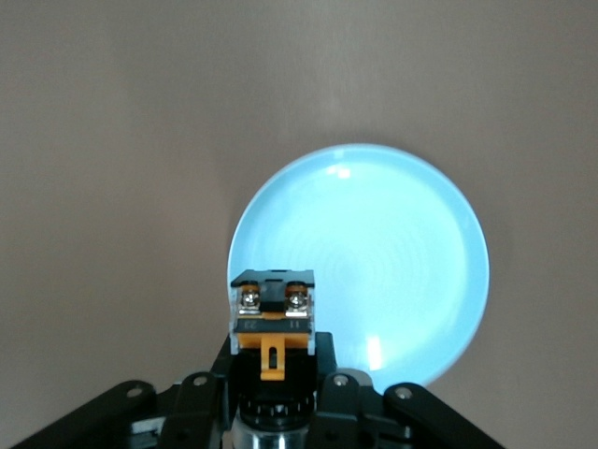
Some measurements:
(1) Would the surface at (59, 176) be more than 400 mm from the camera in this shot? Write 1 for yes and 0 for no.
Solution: 0
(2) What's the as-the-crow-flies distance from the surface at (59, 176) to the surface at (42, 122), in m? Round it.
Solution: ~0.04 m.
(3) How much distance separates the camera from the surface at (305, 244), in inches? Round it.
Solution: ~11 in.
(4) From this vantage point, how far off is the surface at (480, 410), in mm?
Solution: ~287 mm.
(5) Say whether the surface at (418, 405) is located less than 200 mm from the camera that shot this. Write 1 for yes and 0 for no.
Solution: 1
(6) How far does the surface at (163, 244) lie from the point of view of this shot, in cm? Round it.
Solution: ~28 cm.
